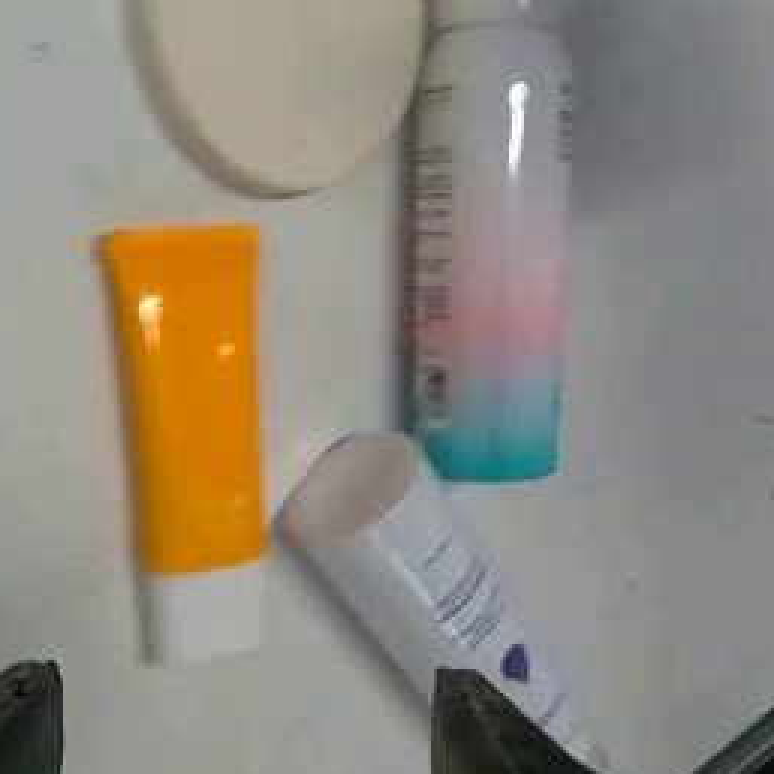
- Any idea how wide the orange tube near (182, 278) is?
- Approximately 35 millimetres.
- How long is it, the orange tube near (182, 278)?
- Around 114 millimetres long.
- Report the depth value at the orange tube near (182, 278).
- 305 millimetres.
